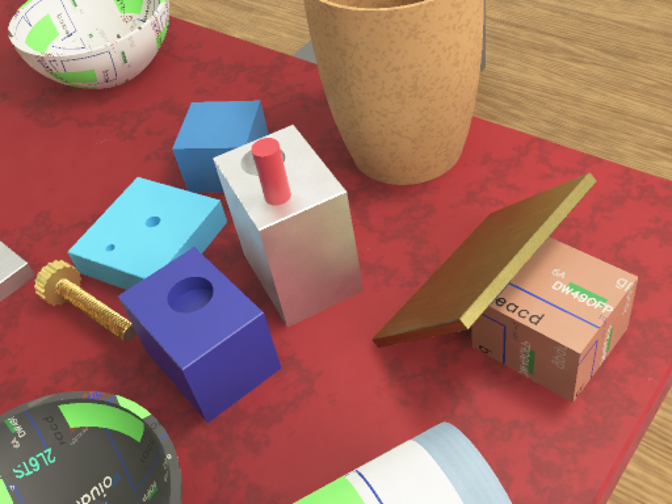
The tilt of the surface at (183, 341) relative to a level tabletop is 0°.
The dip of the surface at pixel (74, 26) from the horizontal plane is 53°.
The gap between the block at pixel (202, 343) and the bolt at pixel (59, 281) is 0.005 m.
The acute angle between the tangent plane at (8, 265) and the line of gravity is 89°.
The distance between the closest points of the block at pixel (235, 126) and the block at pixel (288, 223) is 0.045 m.
